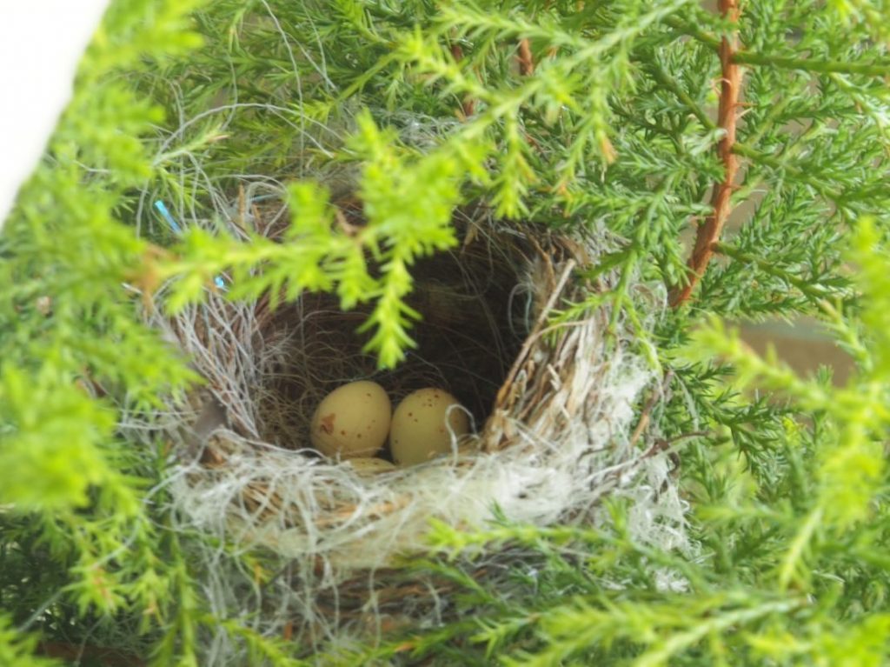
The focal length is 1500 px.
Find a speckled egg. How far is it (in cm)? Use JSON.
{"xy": [425, 425], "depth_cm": 34.2}
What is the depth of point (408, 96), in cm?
31.9
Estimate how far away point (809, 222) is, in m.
0.308
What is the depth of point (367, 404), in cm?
35.0
